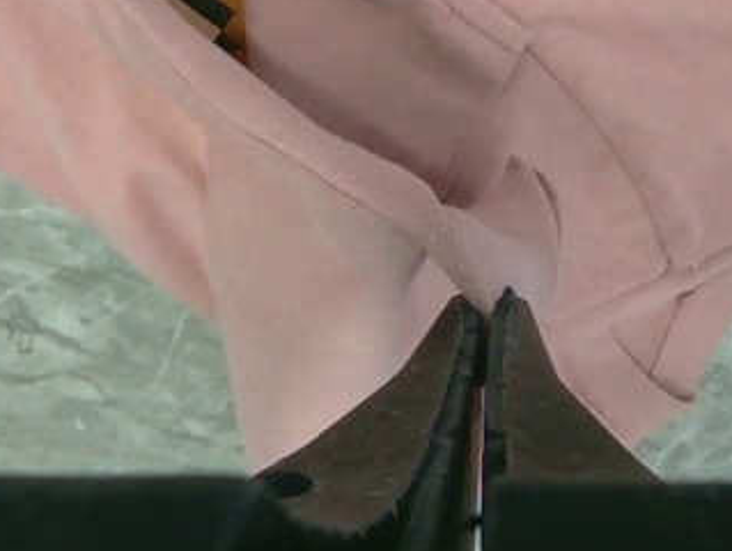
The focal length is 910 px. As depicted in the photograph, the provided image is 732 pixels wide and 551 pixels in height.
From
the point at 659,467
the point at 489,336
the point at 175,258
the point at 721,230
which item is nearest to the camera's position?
the point at 489,336

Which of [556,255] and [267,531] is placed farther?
[556,255]

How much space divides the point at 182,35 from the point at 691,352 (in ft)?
0.767

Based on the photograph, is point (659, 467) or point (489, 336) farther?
point (659, 467)

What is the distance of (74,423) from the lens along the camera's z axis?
0.318 meters

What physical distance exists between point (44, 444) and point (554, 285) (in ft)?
0.572

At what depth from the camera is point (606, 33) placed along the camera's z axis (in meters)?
0.285

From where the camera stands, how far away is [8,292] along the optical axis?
0.963 feet

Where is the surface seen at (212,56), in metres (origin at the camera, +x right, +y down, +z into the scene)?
(-0.036, -0.052, 0.220)

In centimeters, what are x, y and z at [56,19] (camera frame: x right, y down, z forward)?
(-7.9, -6.6, 24.4)

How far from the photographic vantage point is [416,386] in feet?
0.342

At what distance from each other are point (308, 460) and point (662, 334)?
28.6 cm

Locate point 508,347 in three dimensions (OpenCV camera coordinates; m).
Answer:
(0.018, 0.009, 0.116)

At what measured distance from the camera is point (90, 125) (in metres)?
0.264

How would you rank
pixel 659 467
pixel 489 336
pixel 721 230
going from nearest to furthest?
pixel 489 336 < pixel 721 230 < pixel 659 467

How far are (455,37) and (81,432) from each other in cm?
17.8

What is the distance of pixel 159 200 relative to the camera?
27.5 cm

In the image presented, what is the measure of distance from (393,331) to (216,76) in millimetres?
73

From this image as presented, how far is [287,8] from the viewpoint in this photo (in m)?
0.258

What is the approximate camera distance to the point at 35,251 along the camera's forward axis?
0.948 ft

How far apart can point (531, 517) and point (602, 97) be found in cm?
27.6

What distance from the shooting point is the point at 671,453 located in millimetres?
376

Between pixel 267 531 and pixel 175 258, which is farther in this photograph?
pixel 175 258
